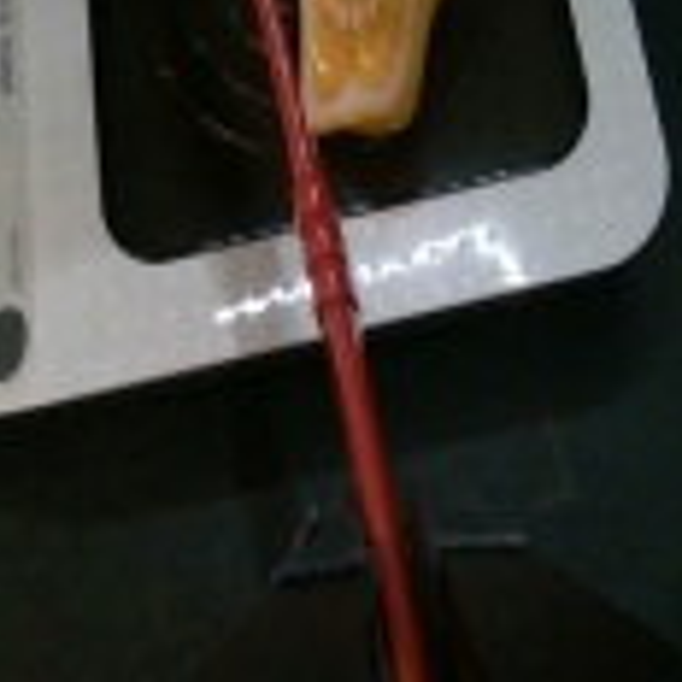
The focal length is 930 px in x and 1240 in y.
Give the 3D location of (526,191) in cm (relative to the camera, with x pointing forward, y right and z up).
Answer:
(20.4, 4.1, 2.5)

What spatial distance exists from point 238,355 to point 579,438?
0.082 m

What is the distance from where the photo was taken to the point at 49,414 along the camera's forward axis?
21.3 cm

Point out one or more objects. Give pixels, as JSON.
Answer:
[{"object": "shaft", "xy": [314, 214]}]

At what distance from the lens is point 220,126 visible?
0.226m

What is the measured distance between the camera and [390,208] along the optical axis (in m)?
0.206

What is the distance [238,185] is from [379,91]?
3.8cm

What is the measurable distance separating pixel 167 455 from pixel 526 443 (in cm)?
8.7

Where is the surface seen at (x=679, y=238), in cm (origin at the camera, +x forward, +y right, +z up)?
(22.9, 8.4, 1.9)

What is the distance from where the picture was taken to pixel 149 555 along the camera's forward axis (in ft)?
0.724

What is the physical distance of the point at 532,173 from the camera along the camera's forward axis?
20.5 cm

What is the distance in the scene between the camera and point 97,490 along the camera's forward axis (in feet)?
0.741

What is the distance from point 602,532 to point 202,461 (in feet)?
0.315

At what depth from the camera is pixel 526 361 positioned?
8.79 inches

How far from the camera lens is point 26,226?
21.8cm
